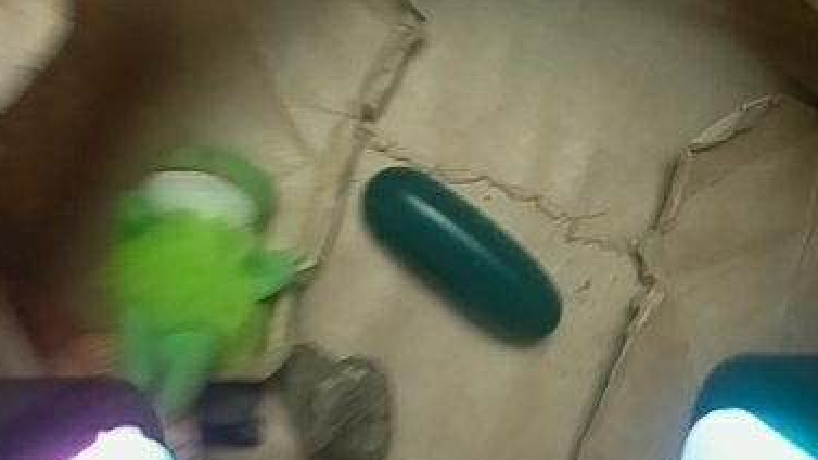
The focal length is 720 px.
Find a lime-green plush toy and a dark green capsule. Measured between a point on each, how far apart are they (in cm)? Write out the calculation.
Lime-green plush toy: pixel (192, 272), depth ≈ 18.2 cm
Dark green capsule: pixel (419, 218), depth ≈ 21.6 cm
Gap in the image plane ≈ 6.0 cm
Depth gap = 21.6 - 18.2 = 3.4 cm
Straight-line distance = √(gap in the image plane² + depth gap²) = √(6.0² + 3.4²) = 6.9 cm
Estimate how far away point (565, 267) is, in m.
0.233
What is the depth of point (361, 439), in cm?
20.5
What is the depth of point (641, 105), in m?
0.241
